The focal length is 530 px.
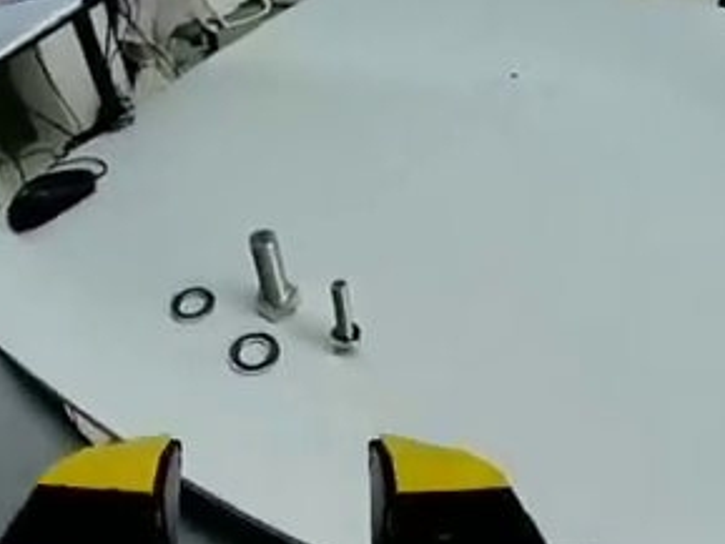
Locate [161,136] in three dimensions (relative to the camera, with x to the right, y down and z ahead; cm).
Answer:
(-24.8, -16.9, 61.4)

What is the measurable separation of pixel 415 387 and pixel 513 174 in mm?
251

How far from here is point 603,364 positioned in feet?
1.086

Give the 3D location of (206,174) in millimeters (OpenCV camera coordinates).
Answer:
(-163, -103, 538)

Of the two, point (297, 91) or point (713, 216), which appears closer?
point (713, 216)

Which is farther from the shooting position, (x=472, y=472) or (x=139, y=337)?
(x=139, y=337)

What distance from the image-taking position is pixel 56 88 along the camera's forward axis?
2.144 meters

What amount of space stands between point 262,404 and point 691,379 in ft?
0.958

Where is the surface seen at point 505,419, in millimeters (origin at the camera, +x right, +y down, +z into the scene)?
(90, 91, 312)

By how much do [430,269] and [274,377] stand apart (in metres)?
0.145

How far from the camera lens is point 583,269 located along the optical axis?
1.293 ft

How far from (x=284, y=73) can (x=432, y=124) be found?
268 millimetres

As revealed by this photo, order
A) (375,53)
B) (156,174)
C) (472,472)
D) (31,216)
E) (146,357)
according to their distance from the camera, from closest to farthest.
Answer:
(472,472) → (146,357) → (31,216) → (156,174) → (375,53)

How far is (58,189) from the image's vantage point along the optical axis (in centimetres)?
50.0

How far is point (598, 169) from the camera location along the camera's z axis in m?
0.485

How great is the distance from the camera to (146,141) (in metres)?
0.610

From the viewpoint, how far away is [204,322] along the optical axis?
0.386 m

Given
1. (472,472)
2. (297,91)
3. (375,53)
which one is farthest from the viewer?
(375,53)

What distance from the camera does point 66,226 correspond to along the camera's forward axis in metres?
0.490

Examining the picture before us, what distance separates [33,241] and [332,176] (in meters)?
0.320

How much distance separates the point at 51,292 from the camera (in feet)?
1.374

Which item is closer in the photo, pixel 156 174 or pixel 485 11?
pixel 156 174

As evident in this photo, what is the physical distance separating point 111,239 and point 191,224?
0.083 m
